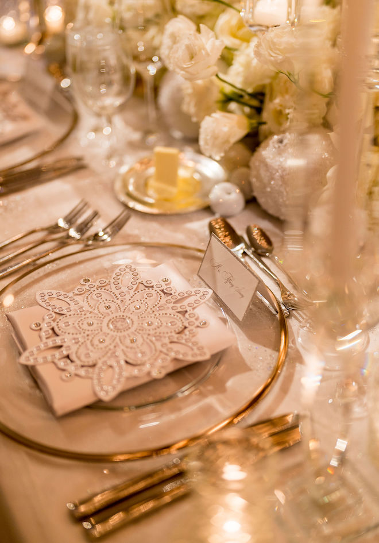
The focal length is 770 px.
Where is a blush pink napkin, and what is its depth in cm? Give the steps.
Pixel: (83, 386)
Endpoints: (31, 370), (221, 320)
Size in pixels = sqrt((221 - 31)^2 + (370 - 320)^2) = 196 px
Actual size ≈ 18.2 cm
Depth = focal length * actual size / size in pixels = 770 * 18.2 / 196 = 71.5 cm
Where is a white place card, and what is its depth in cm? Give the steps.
Pixel: (227, 276)
Endpoints: (209, 241), (246, 311)
Size in pixels = sqrt((246 - 209)^2 + (311 - 241)^2) = 79 px
Actual size ≈ 8.1 cm
Depth = focal length * actual size / size in pixels = 770 * 8.1 / 79 = 78.9 cm
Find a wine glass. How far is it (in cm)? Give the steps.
Pixel: (103, 80)
Endpoints: (99, 27), (111, 166)
Size in pixels = sqrt((111 - 99)^2 + (166 - 27)^2) = 140 px
Actual size ≈ 19.7 cm
Depth = focal length * actual size / size in pixels = 770 * 19.7 / 140 = 108.3 cm
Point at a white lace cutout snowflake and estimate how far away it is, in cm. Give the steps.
Pixel: (118, 328)
Endpoints: (22, 354), (204, 320)
Size in pixels = sqrt((204 - 22)^2 + (354 - 320)^2) = 185 px
Actual size ≈ 17.6 cm
Depth = focal length * actual size / size in pixels = 770 * 17.6 / 185 = 73.3 cm
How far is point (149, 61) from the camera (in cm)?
116.3
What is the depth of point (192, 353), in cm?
70.7
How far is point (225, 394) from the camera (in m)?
0.70
